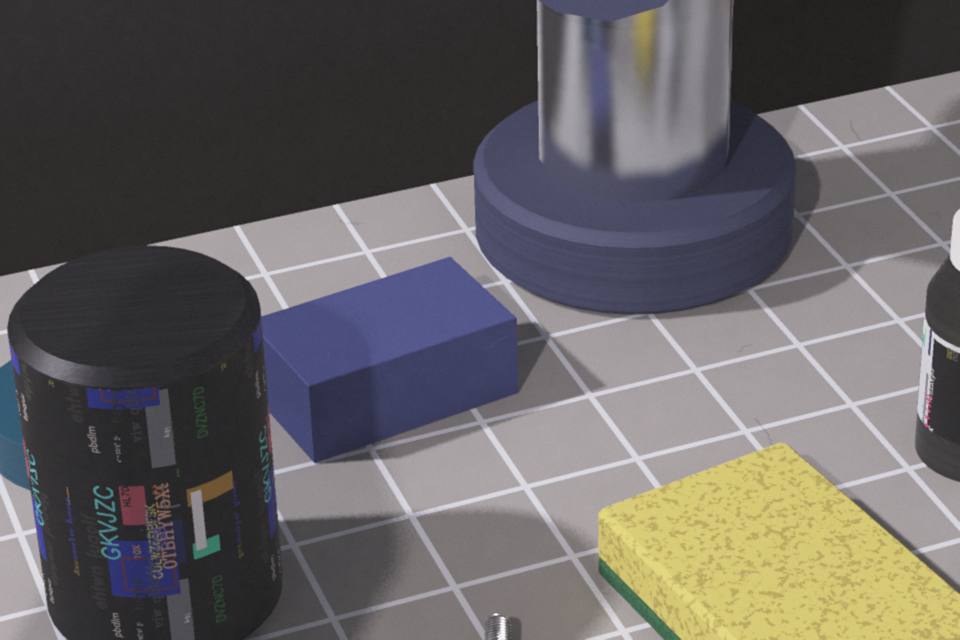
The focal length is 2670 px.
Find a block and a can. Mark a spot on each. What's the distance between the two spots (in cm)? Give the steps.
Block: at (387, 358), depth: about 89.5 cm
Can: at (148, 446), depth: about 76.5 cm
Gap across the image: about 6.8 cm
Depth gap = 89.5 - 76.5 = 13.0 cm
Total distance = sqrt(gap across the image^2 + depth gap^2) = sqrt(6.8^2 + 13.0^2) = 14.7 cm
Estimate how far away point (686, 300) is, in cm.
96.6
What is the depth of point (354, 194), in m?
1.168
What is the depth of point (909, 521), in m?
0.865
